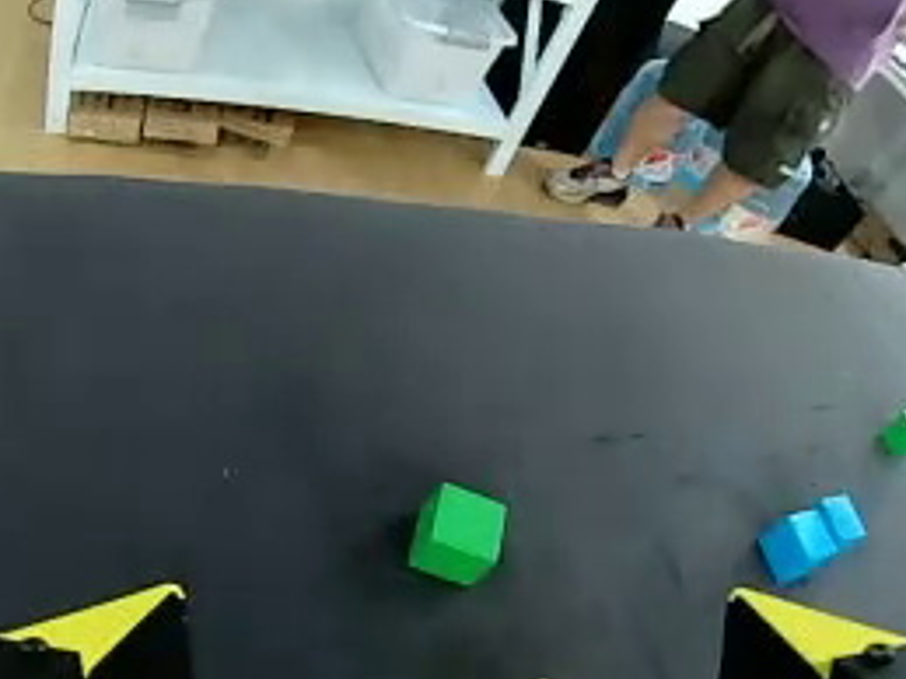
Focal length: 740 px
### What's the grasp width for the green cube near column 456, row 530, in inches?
1.5 inches

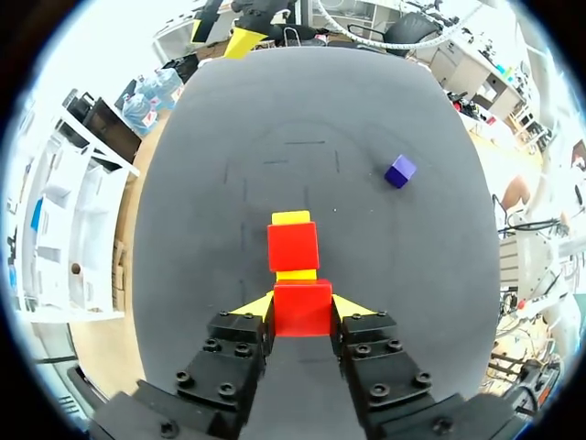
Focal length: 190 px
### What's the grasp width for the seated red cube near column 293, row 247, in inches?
1.2 inches

